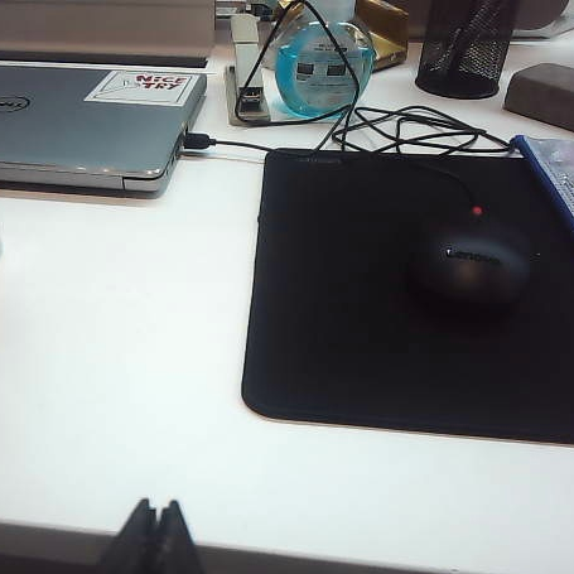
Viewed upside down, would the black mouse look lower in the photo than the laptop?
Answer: No
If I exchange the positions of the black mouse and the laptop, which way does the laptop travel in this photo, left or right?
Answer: Right
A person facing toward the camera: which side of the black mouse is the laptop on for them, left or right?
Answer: Right
